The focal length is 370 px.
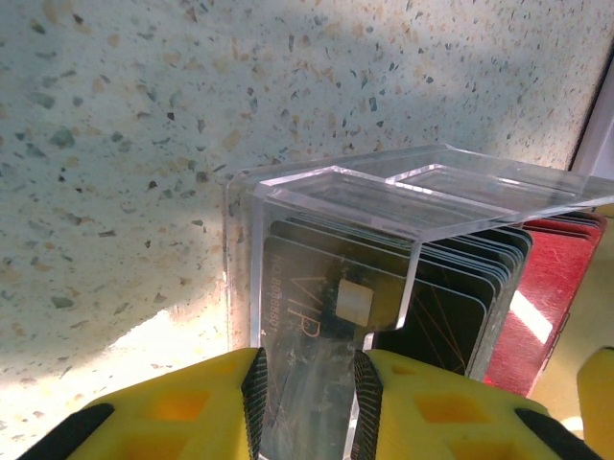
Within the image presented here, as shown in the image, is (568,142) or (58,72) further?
(568,142)

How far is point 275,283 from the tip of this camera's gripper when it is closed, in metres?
0.023

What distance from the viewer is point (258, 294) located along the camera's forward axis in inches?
3.95

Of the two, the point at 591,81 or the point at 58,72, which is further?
the point at 591,81

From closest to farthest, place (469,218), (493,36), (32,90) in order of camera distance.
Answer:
(32,90), (469,218), (493,36)

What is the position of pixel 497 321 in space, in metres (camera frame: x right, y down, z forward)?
(0.044, 0.021, 0.086)

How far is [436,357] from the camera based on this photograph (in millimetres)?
86

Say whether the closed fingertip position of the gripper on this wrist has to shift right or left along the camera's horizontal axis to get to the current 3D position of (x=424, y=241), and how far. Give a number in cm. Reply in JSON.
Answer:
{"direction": "right", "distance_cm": 2.3}

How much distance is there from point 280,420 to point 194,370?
0.151 ft

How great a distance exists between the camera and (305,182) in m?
0.101

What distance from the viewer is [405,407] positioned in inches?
2.43

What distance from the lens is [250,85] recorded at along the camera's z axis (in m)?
0.088

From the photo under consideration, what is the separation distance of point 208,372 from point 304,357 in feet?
0.100

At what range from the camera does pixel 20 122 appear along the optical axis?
0.211 ft

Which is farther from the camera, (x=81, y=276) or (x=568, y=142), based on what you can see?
(x=568, y=142)

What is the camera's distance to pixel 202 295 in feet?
0.336

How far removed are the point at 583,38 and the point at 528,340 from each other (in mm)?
173

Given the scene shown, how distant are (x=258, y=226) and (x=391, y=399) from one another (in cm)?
4.9

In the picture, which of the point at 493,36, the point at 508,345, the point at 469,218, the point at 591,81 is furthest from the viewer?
the point at 591,81

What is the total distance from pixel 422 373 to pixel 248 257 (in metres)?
0.056

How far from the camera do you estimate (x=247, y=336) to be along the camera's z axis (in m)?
0.111

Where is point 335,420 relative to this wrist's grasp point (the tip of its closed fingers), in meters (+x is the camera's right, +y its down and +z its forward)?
(0.006, 0.016, 0.005)

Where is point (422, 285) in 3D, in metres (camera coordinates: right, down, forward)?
(0.026, 0.012, 0.083)

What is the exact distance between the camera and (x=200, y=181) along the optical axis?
0.293 feet

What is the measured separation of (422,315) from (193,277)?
58 millimetres

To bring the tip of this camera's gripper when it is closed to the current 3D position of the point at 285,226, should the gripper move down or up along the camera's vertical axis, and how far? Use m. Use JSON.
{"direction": "up", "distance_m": 0.035}

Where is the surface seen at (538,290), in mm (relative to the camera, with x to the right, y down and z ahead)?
(66, 18, 106)
